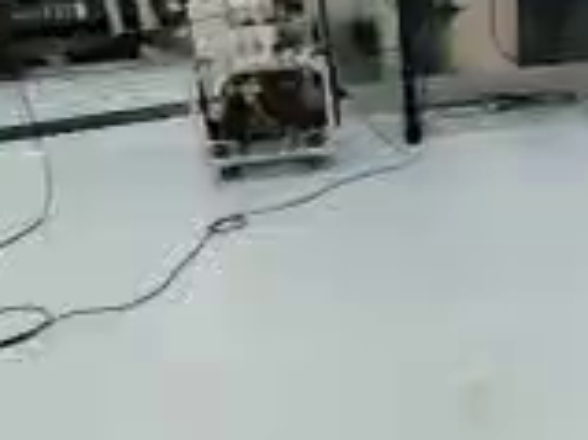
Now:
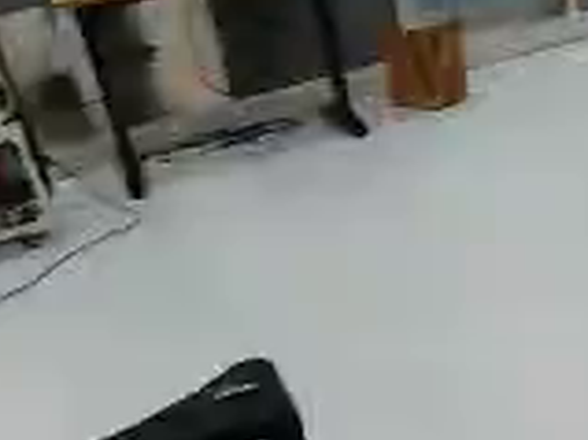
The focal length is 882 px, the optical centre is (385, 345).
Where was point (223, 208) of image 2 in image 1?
[489, 166]
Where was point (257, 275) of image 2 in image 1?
[508, 229]
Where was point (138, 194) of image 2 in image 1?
[414, 139]
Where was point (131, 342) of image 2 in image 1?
[385, 264]
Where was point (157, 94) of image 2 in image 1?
[450, 50]
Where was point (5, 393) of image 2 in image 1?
[273, 285]
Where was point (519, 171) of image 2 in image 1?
out of view
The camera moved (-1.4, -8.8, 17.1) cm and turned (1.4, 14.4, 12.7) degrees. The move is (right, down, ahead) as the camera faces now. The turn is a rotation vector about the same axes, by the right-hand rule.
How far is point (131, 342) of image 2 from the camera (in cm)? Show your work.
Match in image 1: (385, 264)
Lens distortion: small
Without the rotation = (385, 264) rotated by (-1.4, -14.4, -12.7) degrees = (144, 310)
Parallax in y = 310 - 342 = -32 px
Pixels from centre = 310 - 345 = -35 px
Depth = (focal length × move down - pixels from centre × move ahead) / parallax = (882 × (-8.8) - (-35) × 17.1) / (-32) = (-7761.6 - (-598.5)) / (-32) = -7163.1 / (-32) = 223.8 cm
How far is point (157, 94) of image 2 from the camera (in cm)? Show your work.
Match in image 1: (450, 50)
Lens distortion: small
Without the rotation = (450, 50) rotated by (-1.4, -14.4, -12.7) degrees = (163, 85)
Parallax in y = 85 - 94 = -9 px, too small to triangulate
Estimated depth ≈ 383.6 cm
